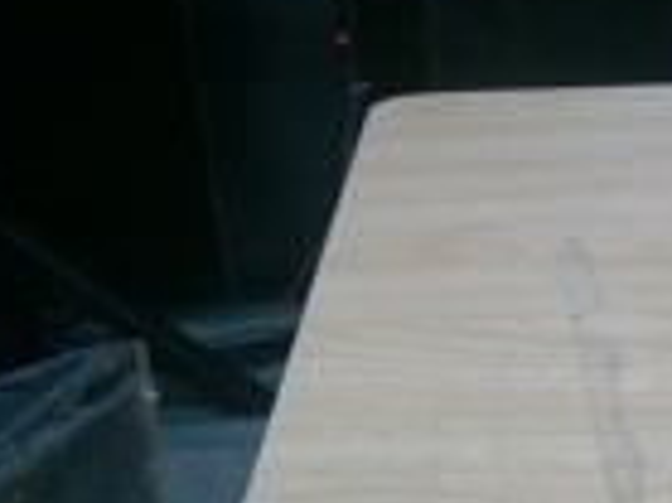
Question: Can you tell how far the spot at <534, 316> is from the camera (cm)? Round it.
Answer: 35 centimetres

Question: Can you tell how far the spot at <611, 389> is from the camera (cm)? Round it.
Answer: 30 centimetres

Question: Can you tell how far the spot at <577, 403> is from the camera (cm)? Round it.
Answer: 30 centimetres

Question: Can you tell how far the spot at <365, 413> is from the camera (cm)? Round it.
Answer: 31 centimetres

Question: Can you tell how far the spot at <481, 191> is from the camera (cm)? Round it.
Answer: 44 centimetres

